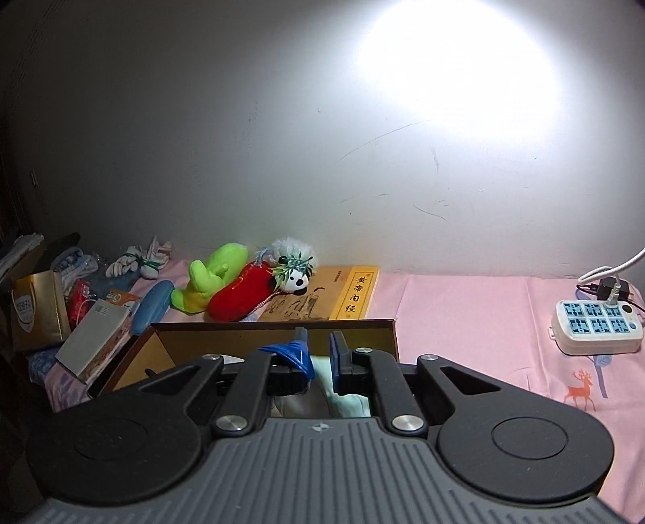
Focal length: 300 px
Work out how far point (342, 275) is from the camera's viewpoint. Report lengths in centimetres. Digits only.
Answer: 59.5
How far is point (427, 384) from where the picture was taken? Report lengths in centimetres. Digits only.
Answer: 7.9
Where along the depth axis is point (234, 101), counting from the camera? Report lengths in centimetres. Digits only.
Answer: 51.9
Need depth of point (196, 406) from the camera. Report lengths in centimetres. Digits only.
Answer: 6.6
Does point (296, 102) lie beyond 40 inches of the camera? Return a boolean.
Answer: false
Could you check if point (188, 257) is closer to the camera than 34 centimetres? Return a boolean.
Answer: false
